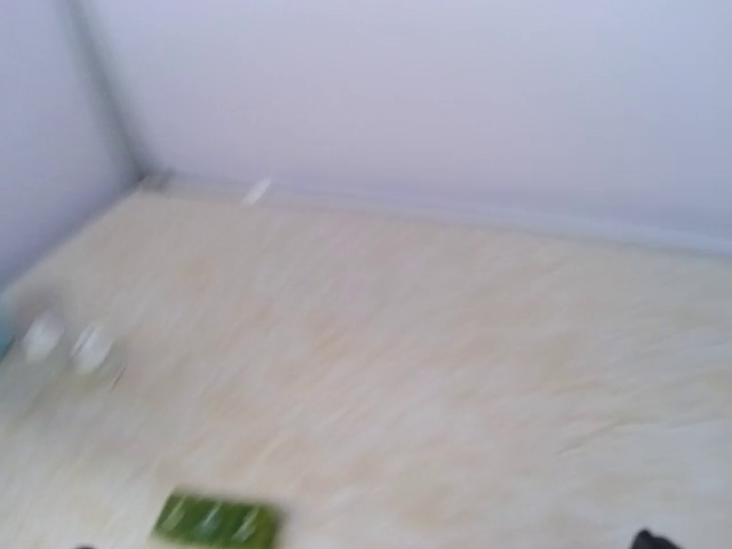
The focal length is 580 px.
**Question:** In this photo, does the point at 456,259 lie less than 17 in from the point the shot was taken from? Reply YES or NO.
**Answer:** NO

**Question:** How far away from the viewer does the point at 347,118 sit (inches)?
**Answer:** 28.8

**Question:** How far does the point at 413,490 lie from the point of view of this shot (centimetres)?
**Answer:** 40.2

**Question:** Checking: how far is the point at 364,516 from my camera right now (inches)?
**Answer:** 15.5

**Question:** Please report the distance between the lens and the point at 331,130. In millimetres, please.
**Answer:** 756

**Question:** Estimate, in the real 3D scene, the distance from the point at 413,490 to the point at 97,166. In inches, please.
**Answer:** 31.4

